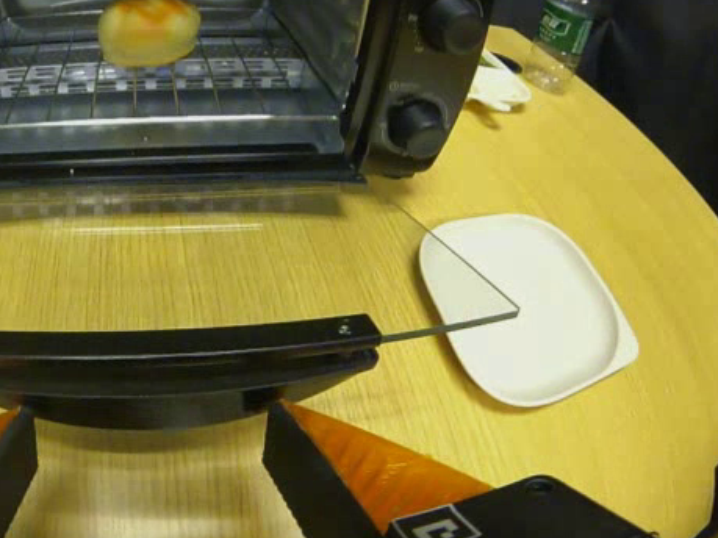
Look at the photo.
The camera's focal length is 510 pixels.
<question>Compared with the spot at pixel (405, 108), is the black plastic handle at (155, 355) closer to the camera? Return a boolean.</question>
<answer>True</answer>
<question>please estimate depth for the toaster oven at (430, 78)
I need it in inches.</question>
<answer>10.2in</answer>
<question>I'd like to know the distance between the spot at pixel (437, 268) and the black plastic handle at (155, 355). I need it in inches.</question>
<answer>7.7in</answer>
